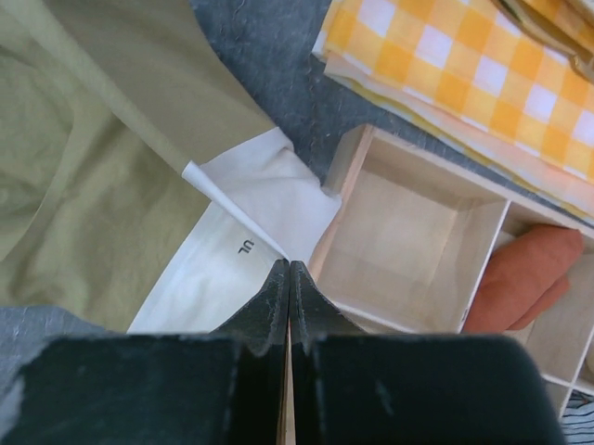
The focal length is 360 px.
Along the optical axis, what's the offset from the spot at x=422, y=405 to the spot at x=212, y=320? 22.7 centimetres.
Is the spot at x=321, y=197 in front of the spot at x=239, y=236, as seen from the camera? Return a boolean. True
Estimate how far from the lens the spot at x=236, y=40 is. 24.8 centimetres.
Work out how far the spot at x=367, y=230 is from the camera's viewpoint. 27.4 centimetres.
what depth is the spot at x=58, y=237 at 23.5 centimetres.
